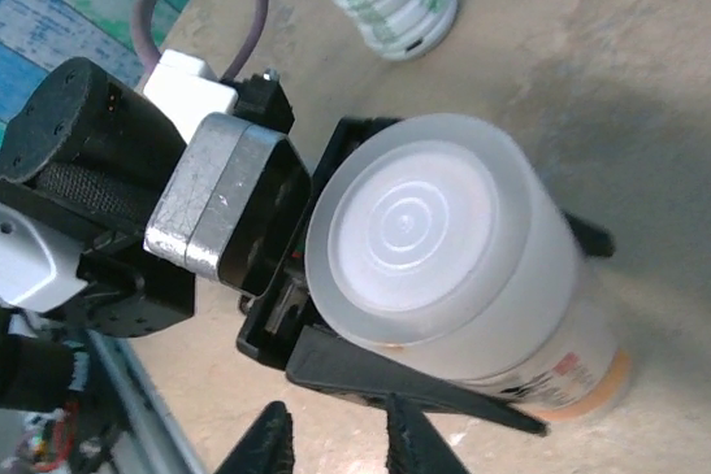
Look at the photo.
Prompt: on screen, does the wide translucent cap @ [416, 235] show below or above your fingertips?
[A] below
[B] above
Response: [B] above

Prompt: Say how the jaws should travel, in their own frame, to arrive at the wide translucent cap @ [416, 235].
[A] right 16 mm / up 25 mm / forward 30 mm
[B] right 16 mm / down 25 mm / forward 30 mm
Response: [A] right 16 mm / up 25 mm / forward 30 mm

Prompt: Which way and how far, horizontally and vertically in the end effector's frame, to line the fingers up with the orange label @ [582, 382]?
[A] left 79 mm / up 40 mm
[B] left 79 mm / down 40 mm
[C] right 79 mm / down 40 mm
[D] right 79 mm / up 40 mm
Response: [C] right 79 mm / down 40 mm

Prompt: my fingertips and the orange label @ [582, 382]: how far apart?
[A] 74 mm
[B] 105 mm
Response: [B] 105 mm

